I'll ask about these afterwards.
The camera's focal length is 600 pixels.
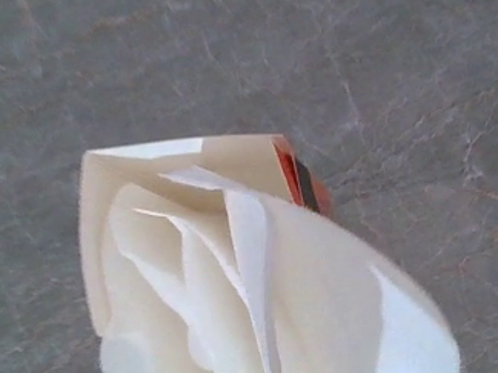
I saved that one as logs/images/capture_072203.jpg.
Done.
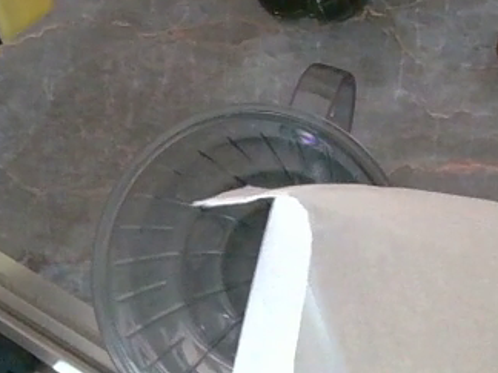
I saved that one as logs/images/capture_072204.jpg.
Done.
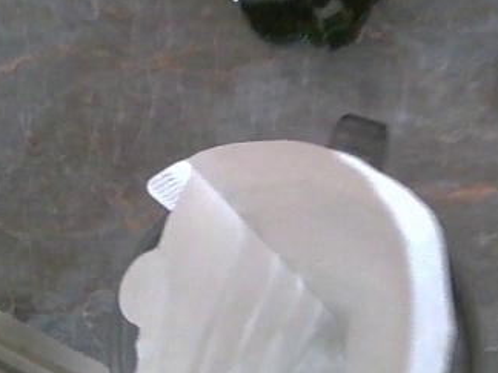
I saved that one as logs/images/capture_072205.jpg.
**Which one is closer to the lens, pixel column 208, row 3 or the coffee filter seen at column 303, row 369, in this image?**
The coffee filter seen at column 303, row 369 is nearer the lens.

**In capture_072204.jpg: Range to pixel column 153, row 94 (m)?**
0.400 m from the camera.

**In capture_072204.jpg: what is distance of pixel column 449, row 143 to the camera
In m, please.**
Around 0.330 m.

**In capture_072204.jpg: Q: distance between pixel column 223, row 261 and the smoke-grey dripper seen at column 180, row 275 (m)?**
~0.017 m

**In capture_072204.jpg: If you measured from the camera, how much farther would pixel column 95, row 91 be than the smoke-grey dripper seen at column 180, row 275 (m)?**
Just about 0.202 m.

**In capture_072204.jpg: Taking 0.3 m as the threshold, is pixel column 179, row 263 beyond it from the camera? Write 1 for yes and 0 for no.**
0

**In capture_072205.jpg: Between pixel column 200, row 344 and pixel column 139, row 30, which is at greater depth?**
My answer is pixel column 139, row 30.

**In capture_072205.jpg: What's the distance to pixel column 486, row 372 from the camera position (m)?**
It's roughly 0.300 m from the lens.

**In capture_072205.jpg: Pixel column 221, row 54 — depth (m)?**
0.364 m or so.

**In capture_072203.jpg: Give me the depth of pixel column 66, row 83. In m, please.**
Close to 0.309 m.

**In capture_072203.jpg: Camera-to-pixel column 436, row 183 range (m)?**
Roughly 0.277 m from the viewpoint.

